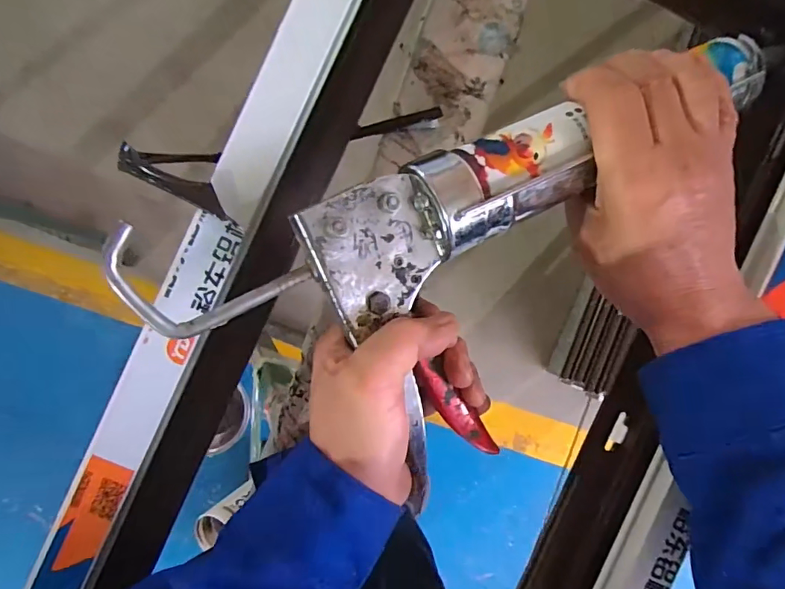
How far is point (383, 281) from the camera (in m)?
0.22
